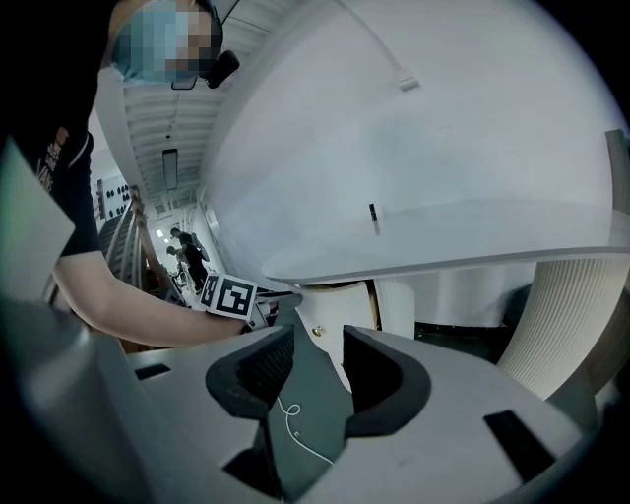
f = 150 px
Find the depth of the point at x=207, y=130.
That's 1540 millimetres.
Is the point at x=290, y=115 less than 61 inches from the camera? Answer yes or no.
yes
